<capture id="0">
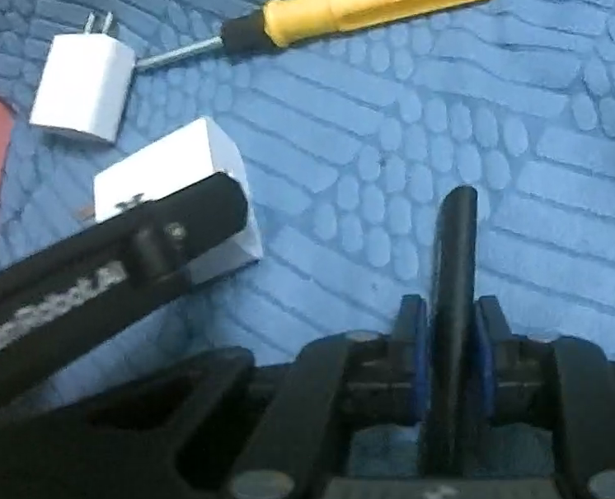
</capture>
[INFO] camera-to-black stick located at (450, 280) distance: 5.7 inches
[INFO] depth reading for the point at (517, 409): 3.6 inches
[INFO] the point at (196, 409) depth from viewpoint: 3.1 inches
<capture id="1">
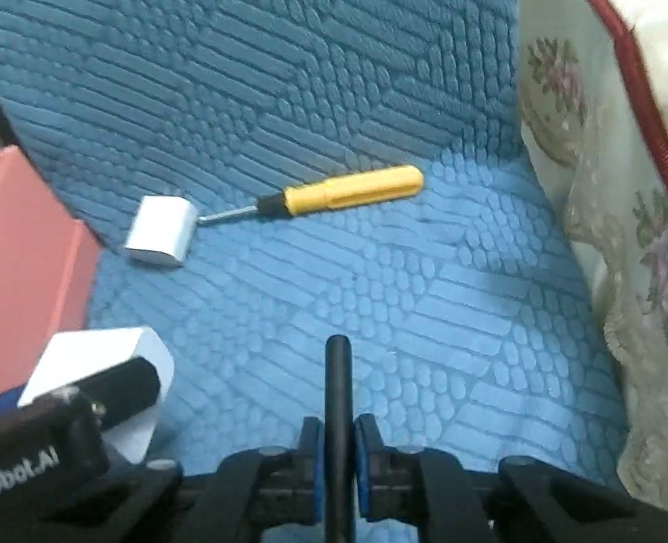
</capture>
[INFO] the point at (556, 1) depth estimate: 10.4 inches
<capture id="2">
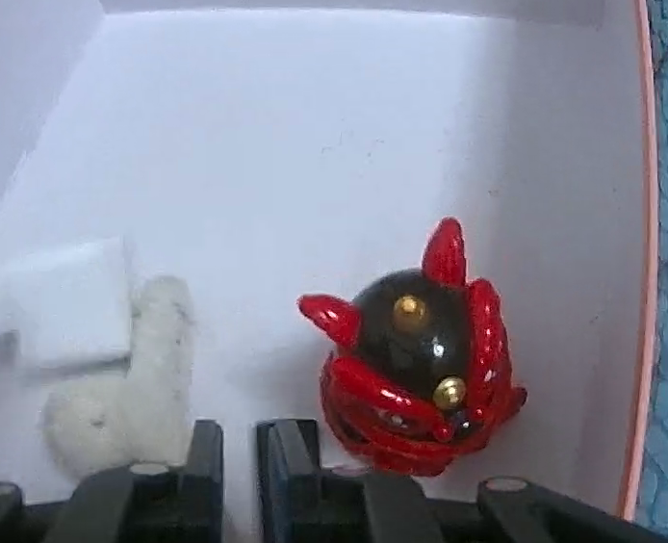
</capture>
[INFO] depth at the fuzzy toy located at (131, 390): 10.2 inches
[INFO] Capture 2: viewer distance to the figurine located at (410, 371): 7.9 inches
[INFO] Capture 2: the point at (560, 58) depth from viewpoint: 13.4 inches
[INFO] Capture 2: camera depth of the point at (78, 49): 15.9 inches
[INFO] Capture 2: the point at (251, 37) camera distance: 15.3 inches
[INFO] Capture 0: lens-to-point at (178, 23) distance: 10.1 inches
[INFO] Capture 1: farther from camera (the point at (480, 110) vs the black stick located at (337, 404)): the point at (480, 110)
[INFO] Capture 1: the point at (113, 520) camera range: 2.5 inches
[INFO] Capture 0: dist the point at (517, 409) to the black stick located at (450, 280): 2.2 inches
